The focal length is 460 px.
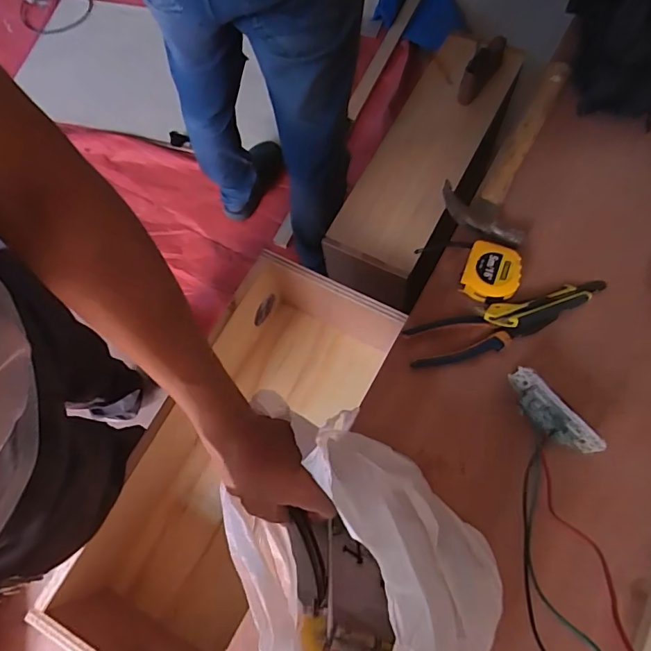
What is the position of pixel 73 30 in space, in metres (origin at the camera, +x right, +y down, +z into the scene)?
(-0.931, -1.090, 1.703)

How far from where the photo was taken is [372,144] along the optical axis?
1336 millimetres

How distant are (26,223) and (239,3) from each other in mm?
533

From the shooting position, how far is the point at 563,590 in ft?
1.563

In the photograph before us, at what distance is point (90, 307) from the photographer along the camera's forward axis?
32.0cm

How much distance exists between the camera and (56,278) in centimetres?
30.5

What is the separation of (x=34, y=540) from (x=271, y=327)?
21.86 inches

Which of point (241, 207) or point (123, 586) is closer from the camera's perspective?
point (123, 586)

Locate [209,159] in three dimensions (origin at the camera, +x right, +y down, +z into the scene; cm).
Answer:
(-28.5, -40.8, 113.0)

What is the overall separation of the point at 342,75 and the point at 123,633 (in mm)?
970

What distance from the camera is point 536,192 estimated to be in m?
0.628

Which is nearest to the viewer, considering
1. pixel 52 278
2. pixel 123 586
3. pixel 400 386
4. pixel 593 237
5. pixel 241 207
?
pixel 52 278

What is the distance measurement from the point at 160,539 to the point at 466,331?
64.9 cm

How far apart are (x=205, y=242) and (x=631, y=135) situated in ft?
3.385

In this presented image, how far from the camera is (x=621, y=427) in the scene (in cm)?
54.1

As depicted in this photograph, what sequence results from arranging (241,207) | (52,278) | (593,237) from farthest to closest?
(241,207), (593,237), (52,278)

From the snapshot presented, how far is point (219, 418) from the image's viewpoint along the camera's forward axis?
0.358 meters

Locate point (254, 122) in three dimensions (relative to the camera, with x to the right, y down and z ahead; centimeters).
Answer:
(-22.4, -64.0, 145.1)

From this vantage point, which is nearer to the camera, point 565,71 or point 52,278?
point 52,278

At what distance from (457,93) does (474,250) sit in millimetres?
575

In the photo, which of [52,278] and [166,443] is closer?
[52,278]

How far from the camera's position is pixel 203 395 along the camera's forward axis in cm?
34.6

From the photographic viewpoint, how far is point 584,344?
1.885 feet
